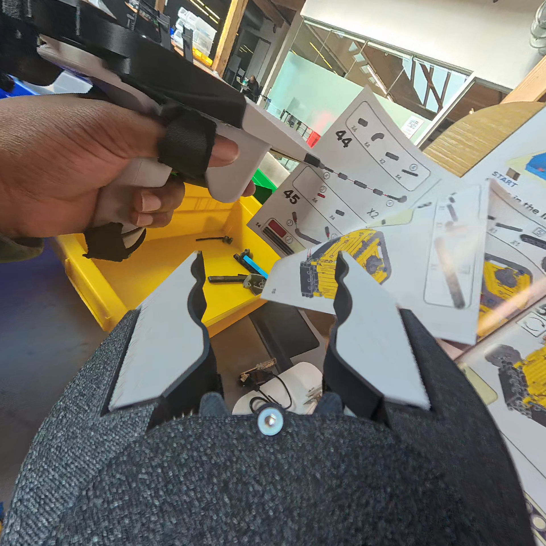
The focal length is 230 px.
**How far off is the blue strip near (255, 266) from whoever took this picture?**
17.0 inches

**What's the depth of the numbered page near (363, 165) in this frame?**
6.5 inches

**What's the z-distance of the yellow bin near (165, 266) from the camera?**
13.5 inches

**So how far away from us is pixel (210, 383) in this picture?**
3.0 inches

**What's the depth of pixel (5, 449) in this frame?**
6.3 inches

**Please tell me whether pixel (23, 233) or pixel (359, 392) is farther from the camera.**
pixel (23, 233)

